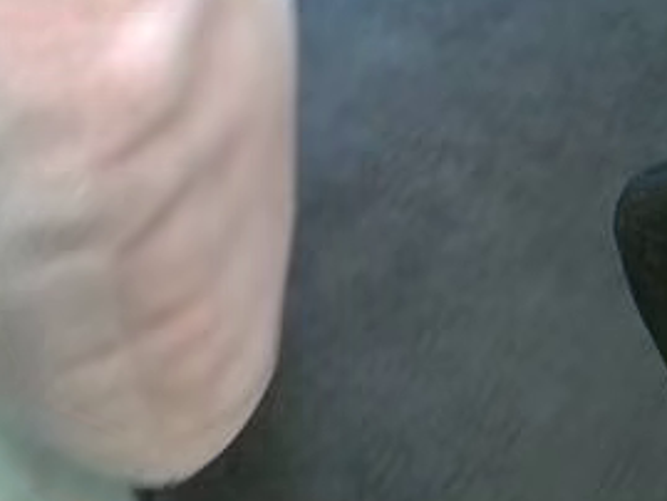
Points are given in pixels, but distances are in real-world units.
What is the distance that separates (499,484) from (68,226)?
0.440 feet

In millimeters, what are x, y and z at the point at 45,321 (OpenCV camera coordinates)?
(-42, 10, 142)

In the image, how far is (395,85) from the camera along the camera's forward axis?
302 mm

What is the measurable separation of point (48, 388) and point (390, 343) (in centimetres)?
11.2

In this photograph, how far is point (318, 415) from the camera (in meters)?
0.245

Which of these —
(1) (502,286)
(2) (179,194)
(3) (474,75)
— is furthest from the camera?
(3) (474,75)

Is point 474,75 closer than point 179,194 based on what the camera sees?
No

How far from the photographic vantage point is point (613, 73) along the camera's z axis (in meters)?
0.295

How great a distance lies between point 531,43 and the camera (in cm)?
31.0

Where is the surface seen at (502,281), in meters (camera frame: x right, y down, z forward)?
(0.041, 0.007, 0.251)

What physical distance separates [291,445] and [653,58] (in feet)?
0.502

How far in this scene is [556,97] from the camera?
289 mm

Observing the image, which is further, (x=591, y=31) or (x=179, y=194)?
(x=591, y=31)

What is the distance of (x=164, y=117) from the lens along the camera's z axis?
0.435 ft

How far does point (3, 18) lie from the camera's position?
0.122 meters

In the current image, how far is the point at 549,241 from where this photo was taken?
0.257 m

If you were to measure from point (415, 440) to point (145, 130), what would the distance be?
12.9 centimetres

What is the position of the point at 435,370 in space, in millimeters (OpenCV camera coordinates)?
(24, 28, 243)

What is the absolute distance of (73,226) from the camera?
0.134 meters

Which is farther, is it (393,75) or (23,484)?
(23,484)

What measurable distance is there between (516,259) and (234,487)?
9.2cm

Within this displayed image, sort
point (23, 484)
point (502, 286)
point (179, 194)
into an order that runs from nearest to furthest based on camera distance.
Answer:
point (179, 194)
point (502, 286)
point (23, 484)

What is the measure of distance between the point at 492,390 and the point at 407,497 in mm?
32
